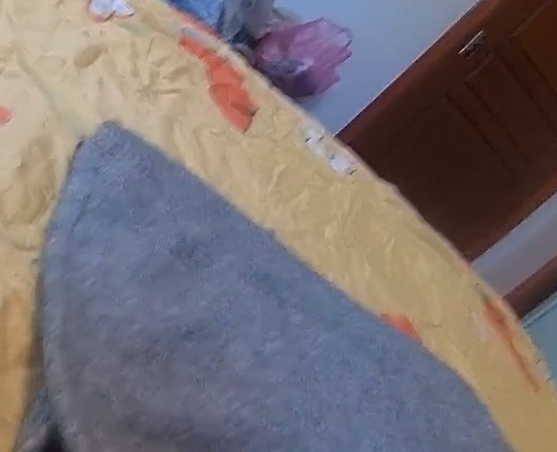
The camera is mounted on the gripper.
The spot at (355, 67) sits 248.7 centimetres from the camera.
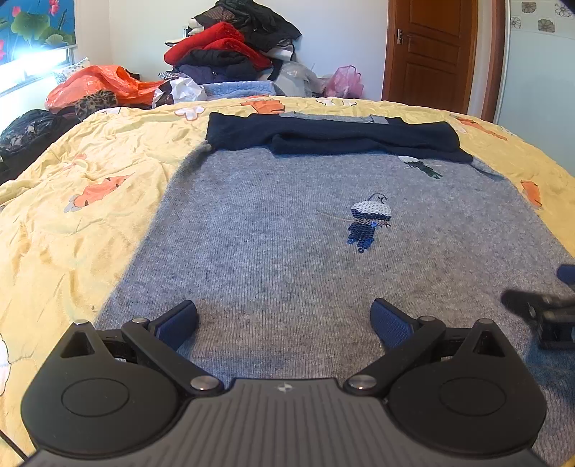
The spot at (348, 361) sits 11.7 centimetres from the camera.
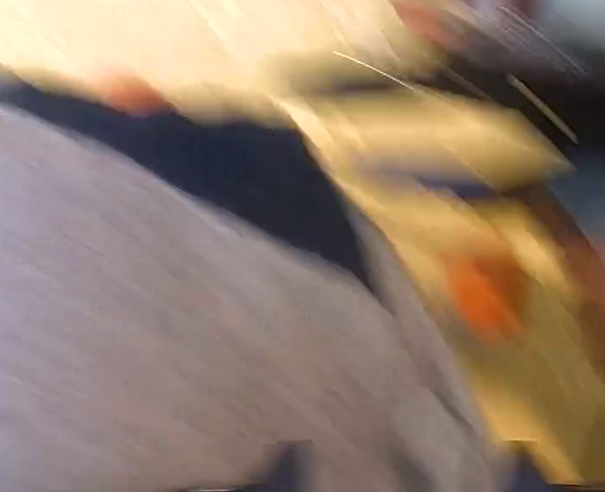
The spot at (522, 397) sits 26.5 centimetres from the camera.
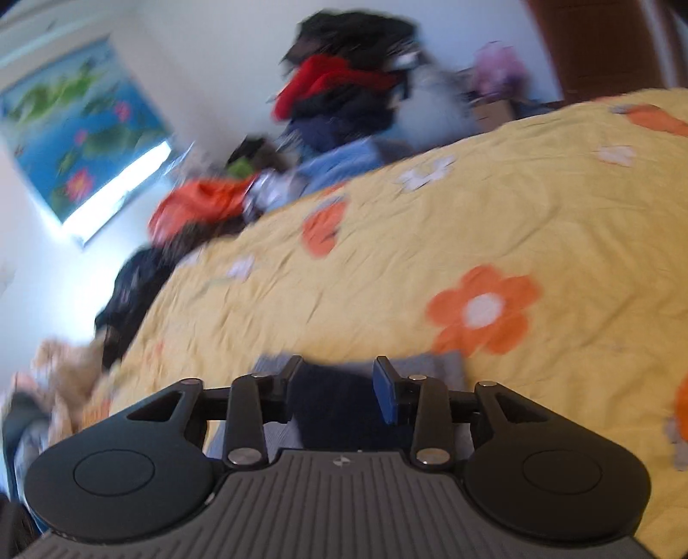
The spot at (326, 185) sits 74.3 centimetres from the camera.
